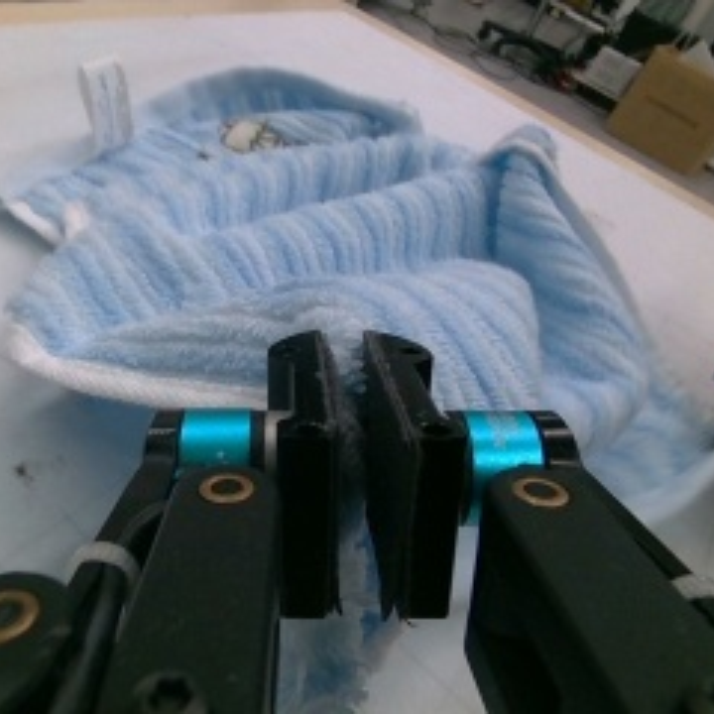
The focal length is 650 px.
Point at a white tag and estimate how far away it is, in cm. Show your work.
Pixel: (102, 78)
Edge pixels: (97, 62), (118, 145)
Size in the image = sqrt((118 - 97)**2 + (145 - 62)**2) = 86 px
Actual size ~ 3.4 cm
Distance from the camera = focal length * actual size / size in the image = 650 * 3.4 / 86 = 25.7 cm
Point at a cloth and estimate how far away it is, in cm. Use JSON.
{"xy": [337, 227], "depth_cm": 22.0}
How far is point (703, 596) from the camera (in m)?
0.063
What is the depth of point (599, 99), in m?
3.016
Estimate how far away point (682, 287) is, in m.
0.368
